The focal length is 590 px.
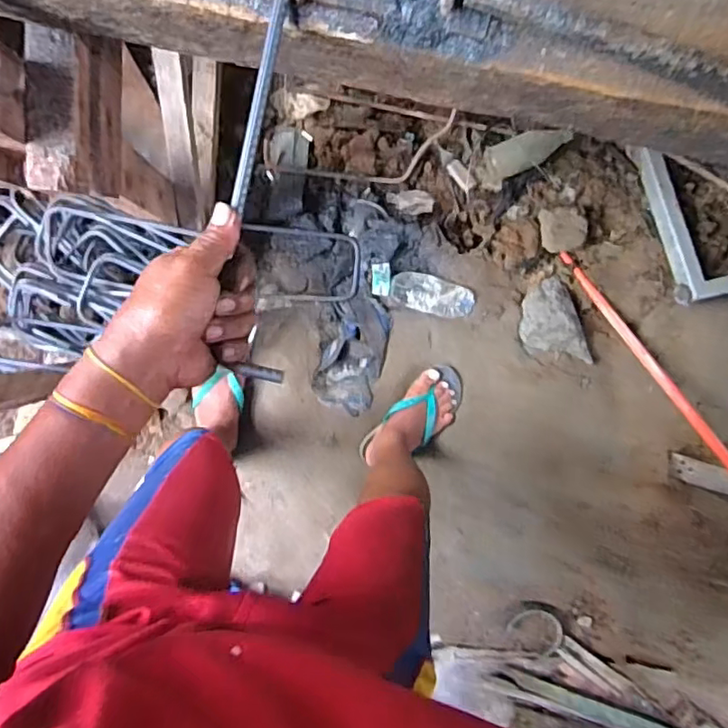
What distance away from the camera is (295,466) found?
4.134 ft

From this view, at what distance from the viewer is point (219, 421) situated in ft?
3.868

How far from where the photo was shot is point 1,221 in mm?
1127

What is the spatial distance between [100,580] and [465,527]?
840 millimetres

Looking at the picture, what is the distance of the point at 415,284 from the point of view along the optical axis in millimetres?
1225

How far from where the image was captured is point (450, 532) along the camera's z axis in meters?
1.241

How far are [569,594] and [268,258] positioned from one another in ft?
3.143

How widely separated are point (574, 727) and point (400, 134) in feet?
4.249

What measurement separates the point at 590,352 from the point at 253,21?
3.153 feet

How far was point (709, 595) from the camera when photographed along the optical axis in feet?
3.833

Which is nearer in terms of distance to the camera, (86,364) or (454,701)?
(86,364)

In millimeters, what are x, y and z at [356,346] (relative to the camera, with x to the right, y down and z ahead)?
(-16, -37, 1230)

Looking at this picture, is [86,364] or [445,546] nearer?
[86,364]

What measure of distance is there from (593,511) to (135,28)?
1.143m

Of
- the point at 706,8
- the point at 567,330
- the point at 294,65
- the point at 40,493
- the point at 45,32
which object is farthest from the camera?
the point at 567,330

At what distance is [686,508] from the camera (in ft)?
3.809

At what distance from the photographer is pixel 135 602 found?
551mm

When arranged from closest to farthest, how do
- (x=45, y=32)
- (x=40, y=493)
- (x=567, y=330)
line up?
(x=40, y=493)
(x=45, y=32)
(x=567, y=330)

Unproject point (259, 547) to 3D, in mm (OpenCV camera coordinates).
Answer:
(-227, 400, 1289)

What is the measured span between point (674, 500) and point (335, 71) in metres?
1.066

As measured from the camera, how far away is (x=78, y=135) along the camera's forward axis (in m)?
0.547

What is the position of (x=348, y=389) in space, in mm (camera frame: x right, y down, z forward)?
(-33, 54, 1237)

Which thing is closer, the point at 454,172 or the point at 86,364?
the point at 86,364
